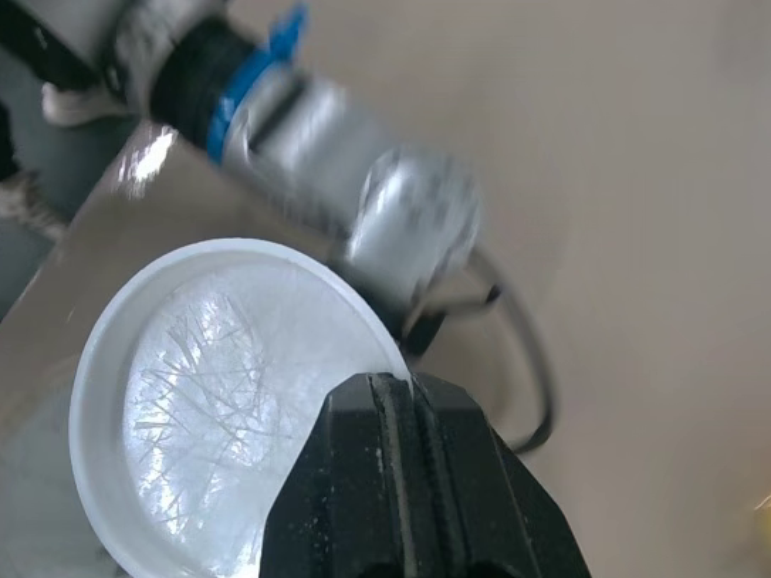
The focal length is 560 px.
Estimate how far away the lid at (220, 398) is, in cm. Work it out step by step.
True span ≈ 7.2 cm
Edge pixels: (114, 558), (313, 259)
Span in pixels = √((313 - 114)² + (558 - 259)²) = 359 px
Depth = focal length × true span / span in pixels = 560 × 7.2 / 359 = 11.2 cm
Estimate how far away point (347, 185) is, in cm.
22.3
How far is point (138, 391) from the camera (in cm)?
12.2
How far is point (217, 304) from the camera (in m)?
0.118
